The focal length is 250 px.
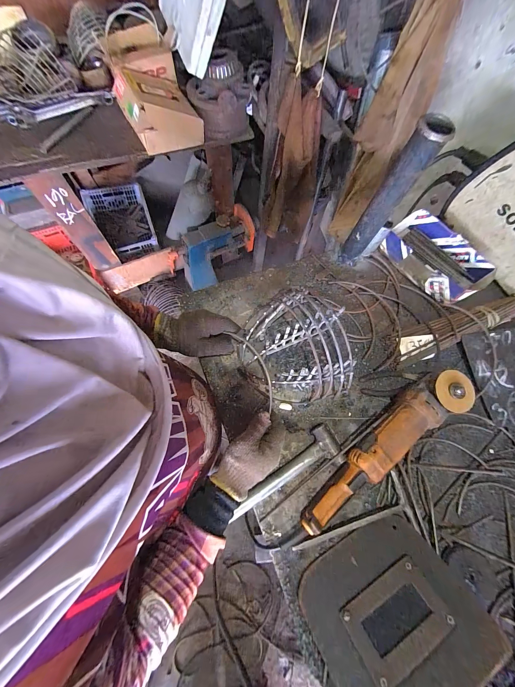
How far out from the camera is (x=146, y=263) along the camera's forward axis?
4.441 feet

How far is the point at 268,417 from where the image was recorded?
0.412m

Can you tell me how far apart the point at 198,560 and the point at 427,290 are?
69.5 centimetres

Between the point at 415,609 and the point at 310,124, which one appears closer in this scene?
the point at 415,609

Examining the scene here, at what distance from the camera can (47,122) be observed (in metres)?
0.934

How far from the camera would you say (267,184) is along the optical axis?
1036 mm

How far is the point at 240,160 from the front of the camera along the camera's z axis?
133.4 cm

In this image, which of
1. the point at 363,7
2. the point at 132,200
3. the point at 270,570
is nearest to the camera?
the point at 363,7

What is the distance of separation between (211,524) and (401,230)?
2.612 ft

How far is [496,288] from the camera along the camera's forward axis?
25.06 inches

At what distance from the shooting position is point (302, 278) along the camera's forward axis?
2.002ft

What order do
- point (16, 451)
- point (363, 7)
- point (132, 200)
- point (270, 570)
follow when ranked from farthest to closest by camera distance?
point (132, 200) → point (270, 570) → point (363, 7) → point (16, 451)

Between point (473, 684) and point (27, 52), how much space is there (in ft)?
6.557

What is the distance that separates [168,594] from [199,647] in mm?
1133

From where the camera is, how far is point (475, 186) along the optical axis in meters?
0.597

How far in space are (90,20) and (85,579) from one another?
1.686m

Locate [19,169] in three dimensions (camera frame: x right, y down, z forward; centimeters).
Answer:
(-77.8, -56.8, 82.5)

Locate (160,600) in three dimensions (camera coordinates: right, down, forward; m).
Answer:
(-0.113, 0.299, 0.294)

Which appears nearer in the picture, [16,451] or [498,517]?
[16,451]

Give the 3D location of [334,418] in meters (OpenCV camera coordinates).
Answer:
(0.154, 0.150, 0.506)

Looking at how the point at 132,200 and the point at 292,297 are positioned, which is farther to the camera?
the point at 132,200

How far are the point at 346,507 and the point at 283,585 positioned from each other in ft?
0.515

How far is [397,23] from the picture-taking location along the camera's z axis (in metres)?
0.729
